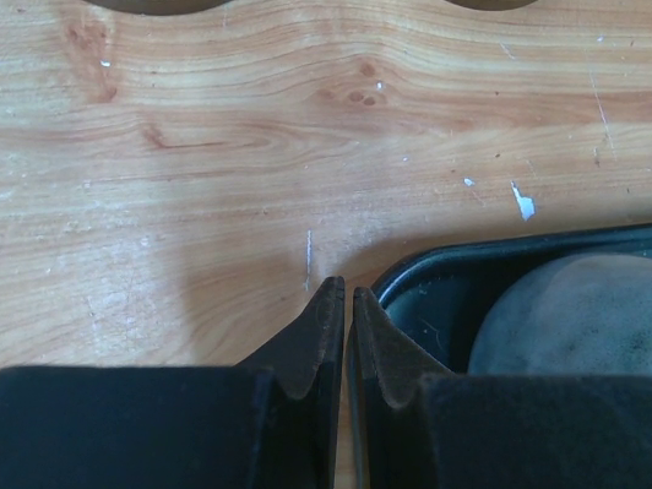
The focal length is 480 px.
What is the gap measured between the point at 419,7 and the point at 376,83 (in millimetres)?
34

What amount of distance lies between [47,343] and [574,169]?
209 millimetres

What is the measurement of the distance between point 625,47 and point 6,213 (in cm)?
24.8

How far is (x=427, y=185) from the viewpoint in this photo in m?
0.183

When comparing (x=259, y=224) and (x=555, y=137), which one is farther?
(x=555, y=137)

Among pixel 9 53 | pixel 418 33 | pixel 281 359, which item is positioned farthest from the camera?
pixel 418 33

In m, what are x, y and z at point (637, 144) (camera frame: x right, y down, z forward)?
(0.141, -0.045, 0.206)

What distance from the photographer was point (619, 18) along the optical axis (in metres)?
0.199

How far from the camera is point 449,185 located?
185 mm

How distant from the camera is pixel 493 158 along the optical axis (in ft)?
0.620

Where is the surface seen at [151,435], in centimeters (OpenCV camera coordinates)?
(-1.1, 1.2, 3.2)

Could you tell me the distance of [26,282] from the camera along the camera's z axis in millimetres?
152

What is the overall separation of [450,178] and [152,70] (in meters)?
0.113

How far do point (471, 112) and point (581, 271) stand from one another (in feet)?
0.242

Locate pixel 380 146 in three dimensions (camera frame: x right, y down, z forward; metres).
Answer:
(0.020, -0.037, 0.177)

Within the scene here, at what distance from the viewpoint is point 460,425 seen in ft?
0.104

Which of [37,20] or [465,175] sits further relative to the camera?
[465,175]

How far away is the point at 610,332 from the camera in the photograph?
12.7 cm

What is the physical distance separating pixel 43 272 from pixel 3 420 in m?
0.138

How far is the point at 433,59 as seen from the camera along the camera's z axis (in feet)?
0.588

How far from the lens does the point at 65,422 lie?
3.3 centimetres

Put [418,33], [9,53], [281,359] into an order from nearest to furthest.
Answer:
[281,359] < [9,53] < [418,33]

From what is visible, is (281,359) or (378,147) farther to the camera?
(378,147)
